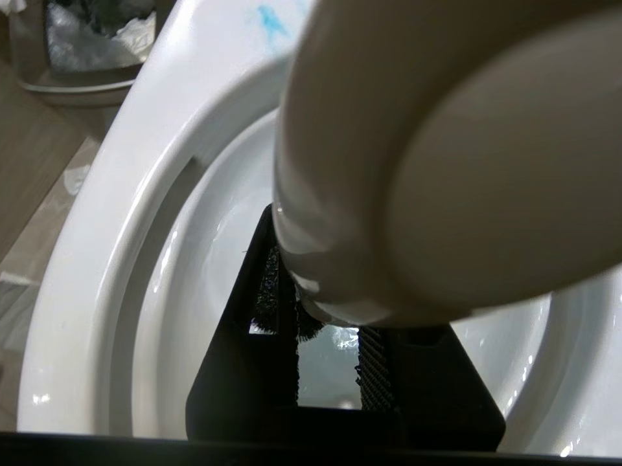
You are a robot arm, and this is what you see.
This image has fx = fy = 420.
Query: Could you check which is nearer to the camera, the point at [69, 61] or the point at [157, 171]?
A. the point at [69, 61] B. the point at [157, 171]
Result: B.
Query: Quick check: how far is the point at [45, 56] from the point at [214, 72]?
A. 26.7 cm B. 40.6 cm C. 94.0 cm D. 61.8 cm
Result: A.
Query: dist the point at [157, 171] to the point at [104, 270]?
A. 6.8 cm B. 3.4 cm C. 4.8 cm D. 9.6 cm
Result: A.
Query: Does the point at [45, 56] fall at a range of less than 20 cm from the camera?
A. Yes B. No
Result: B.
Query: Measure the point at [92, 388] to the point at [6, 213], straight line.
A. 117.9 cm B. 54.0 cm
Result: B.
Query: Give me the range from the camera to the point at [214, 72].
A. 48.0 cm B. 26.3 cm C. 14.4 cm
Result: B.
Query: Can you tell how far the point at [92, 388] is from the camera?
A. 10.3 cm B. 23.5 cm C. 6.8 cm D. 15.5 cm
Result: B.
